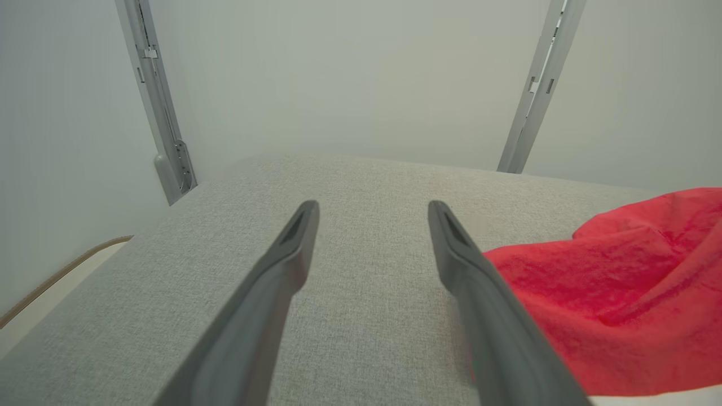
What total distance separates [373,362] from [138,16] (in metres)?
0.904

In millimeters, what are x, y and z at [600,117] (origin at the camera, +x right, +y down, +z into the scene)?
(612, -196, 676)

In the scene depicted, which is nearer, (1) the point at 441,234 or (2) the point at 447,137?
(1) the point at 441,234

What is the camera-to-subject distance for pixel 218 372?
52mm

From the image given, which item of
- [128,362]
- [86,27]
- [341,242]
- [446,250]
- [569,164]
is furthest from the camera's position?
[569,164]

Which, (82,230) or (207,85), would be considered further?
(207,85)

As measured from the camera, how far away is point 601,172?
0.746 meters

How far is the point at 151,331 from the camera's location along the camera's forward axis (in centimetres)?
20.5

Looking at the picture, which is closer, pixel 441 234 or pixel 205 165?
pixel 441 234

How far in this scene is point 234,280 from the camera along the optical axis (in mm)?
246

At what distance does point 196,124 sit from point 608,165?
1181 mm

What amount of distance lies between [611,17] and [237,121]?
3.117 ft

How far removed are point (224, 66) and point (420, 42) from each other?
19.84 inches

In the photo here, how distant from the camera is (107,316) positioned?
0.706 feet

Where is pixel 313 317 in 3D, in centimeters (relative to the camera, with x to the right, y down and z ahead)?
(-3.7, 9.8, 21.9)

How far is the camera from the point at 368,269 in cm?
25.9

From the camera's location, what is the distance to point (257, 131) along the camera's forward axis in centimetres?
79.9

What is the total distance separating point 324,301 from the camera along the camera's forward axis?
0.230 metres

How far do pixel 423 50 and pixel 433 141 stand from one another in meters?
0.231

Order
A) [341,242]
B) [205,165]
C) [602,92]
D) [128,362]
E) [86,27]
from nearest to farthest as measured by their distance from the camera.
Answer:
[128,362]
[341,242]
[86,27]
[602,92]
[205,165]

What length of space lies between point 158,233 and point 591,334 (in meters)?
0.418

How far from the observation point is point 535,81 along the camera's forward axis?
657 millimetres

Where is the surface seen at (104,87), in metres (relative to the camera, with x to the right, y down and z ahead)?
(-0.523, -0.221, 0.540)
